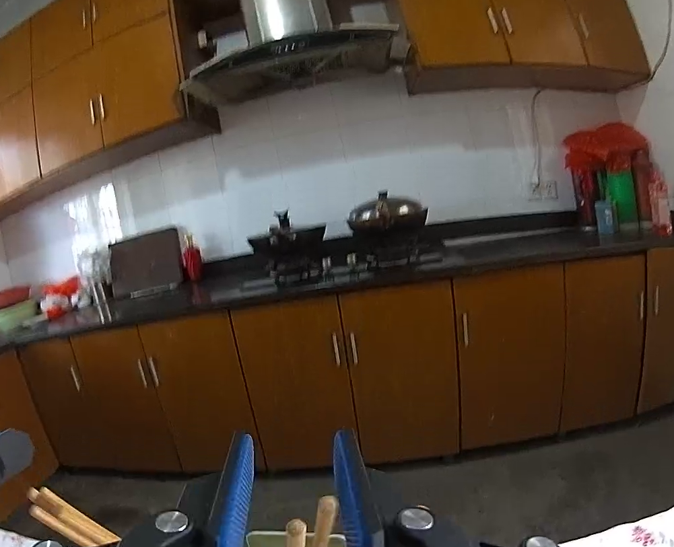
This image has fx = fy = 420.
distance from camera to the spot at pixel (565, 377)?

130 centimetres from the camera.

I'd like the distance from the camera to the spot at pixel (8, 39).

Maybe 142 centimetres.

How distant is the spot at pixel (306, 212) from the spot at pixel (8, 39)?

Approximately 191 centimetres.

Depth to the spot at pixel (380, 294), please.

Depth: 131 centimetres.

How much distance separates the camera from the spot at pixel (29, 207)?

The depth is 196 centimetres.

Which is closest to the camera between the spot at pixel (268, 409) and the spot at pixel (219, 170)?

Going with the spot at pixel (268, 409).

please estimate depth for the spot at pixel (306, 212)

184 centimetres.

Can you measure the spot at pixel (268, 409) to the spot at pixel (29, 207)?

Looks like 191 centimetres.

